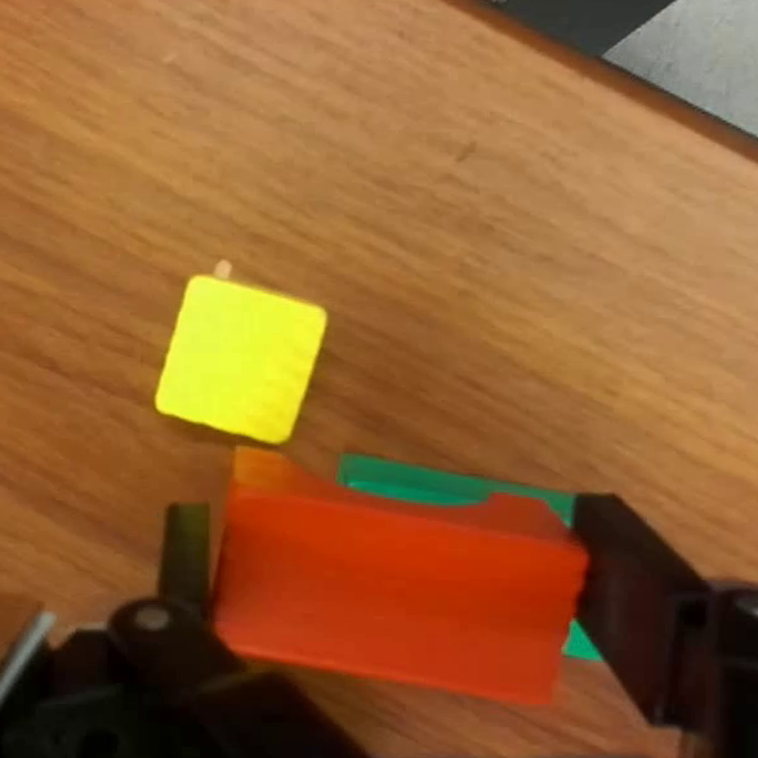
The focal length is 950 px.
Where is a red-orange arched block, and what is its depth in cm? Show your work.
Pixel: (370, 585)
Edges: (380, 677), (412, 503)
Size in pixels = √((412 − 380)² + (677 − 503)²) = 177 px
Actual size ≈ 3.0 cm
Distance = focal length × actual size ÷ size in pixels = 950 × 3.0 ÷ 177 = 16.1 cm
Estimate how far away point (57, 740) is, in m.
0.11
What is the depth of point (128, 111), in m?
0.22
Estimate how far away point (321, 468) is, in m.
0.23
